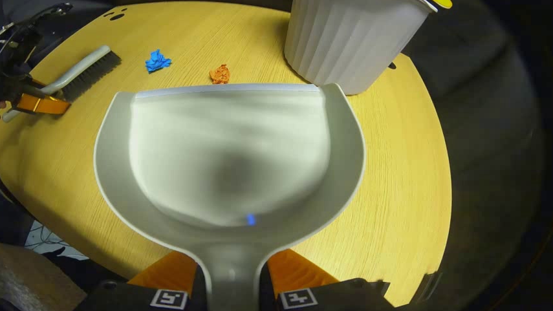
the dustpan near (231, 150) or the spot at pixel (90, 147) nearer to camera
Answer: dustpan near (231, 150)
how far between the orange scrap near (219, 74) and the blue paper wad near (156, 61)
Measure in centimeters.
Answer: 12
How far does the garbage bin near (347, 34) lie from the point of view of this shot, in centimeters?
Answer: 21
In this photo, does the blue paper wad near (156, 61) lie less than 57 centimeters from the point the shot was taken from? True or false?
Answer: true
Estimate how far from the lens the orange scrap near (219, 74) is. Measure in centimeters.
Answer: 29
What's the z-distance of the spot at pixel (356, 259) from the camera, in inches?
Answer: 9
